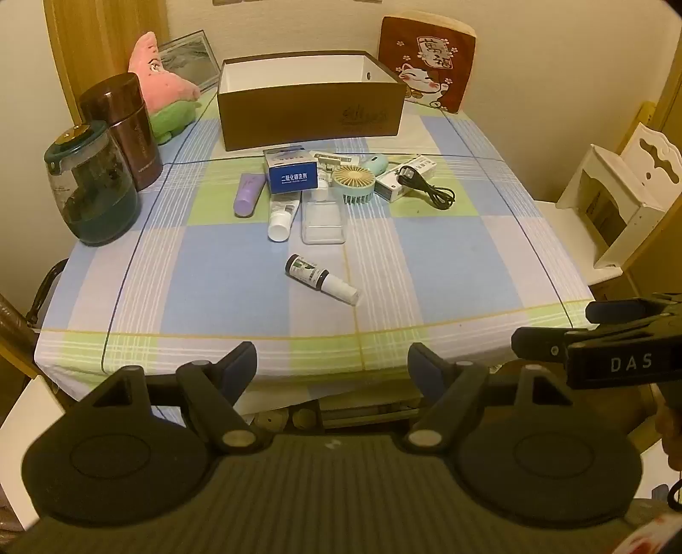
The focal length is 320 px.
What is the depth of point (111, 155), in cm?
33.4
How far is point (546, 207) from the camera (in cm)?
103.0
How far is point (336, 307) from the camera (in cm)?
34.8
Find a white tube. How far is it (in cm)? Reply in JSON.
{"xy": [282, 204], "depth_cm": 42.7}
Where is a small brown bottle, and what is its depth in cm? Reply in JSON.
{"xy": [114, 100], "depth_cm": 34.0}
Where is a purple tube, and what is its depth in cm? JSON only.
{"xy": [252, 183], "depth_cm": 44.5}
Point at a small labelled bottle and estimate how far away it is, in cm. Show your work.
Pixel: (306, 272)
Edges: (287, 261), (358, 299)
Size in pixels = √((358 − 287)² + (299 − 261)²) = 81 px
Physical size ≈ 9.0 cm
Distance = focal length × physical size / size in pixels = 320 × 9.0 / 81 = 35.6 cm
